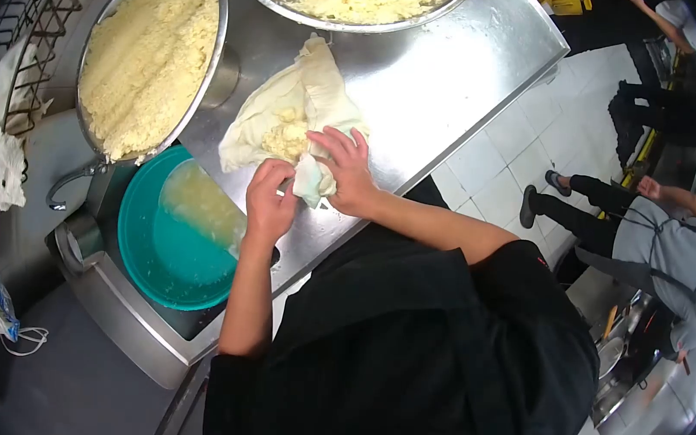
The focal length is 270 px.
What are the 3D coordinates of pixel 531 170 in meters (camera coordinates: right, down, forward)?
(1.118, -0.297, 1.311)

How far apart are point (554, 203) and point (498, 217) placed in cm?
44.4

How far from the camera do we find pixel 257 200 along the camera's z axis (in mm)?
355

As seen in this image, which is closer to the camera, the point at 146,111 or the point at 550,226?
the point at 146,111

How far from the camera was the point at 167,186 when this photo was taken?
2.504ft

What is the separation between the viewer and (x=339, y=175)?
1.286 ft

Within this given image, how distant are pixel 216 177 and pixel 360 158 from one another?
322mm

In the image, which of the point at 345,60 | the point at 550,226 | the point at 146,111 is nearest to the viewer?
the point at 146,111

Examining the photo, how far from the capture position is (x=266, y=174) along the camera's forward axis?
0.353m

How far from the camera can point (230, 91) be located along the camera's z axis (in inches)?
17.97

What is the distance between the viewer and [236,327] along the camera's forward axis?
0.354 meters

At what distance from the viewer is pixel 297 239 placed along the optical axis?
57.1cm

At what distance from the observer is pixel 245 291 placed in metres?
0.364

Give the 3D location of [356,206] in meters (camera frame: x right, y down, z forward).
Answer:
(0.014, -0.017, 0.414)

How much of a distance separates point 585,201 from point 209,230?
7.019 ft

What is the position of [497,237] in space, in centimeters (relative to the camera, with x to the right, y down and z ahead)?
(21.3, 2.7, 33.3)

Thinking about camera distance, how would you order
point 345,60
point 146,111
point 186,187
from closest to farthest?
point 146,111 < point 345,60 < point 186,187

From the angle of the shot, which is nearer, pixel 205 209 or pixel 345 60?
pixel 345 60

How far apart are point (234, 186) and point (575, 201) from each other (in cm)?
189.5

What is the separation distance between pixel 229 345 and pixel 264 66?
51.2 centimetres

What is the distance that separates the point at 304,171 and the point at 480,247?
0.861 feet

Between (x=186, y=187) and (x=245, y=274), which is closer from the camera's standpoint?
(x=245, y=274)

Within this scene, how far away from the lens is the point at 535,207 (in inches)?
51.83
